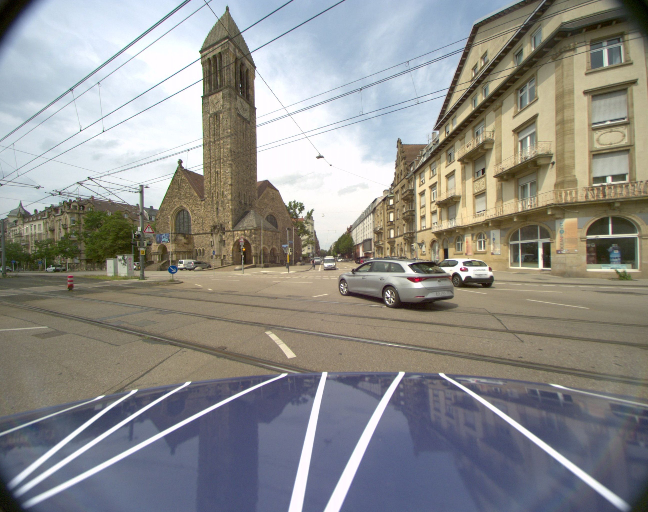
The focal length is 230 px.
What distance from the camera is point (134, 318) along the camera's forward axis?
21.6ft

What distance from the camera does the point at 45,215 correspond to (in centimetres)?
7312

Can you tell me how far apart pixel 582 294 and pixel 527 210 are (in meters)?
8.82

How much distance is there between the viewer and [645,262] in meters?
13.1

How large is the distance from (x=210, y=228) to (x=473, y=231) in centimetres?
4163

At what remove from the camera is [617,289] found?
1104cm

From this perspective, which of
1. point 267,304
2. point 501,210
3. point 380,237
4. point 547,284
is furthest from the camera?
point 380,237

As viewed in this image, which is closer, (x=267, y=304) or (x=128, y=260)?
(x=267, y=304)

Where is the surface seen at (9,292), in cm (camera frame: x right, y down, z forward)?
(-1796, 194, 1296)

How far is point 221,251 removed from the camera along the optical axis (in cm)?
4145

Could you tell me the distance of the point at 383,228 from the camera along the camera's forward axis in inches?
2235

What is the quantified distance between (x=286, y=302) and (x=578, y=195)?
18.9m

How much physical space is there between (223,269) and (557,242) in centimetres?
3810

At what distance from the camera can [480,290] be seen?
35.1 ft

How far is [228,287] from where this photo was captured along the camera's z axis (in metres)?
13.2

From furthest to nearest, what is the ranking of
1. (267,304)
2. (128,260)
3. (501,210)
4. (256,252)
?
(256,252)
(128,260)
(501,210)
(267,304)

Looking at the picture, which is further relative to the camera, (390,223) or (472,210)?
(390,223)

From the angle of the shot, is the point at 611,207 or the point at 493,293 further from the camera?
the point at 611,207

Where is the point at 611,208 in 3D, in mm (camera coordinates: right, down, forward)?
(17025, -2978, 13539)

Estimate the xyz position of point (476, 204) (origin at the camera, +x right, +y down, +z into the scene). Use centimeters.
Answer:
(1535, -547, 2307)

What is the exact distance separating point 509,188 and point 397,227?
94.3ft

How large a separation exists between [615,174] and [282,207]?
52.8m

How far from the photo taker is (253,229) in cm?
3842
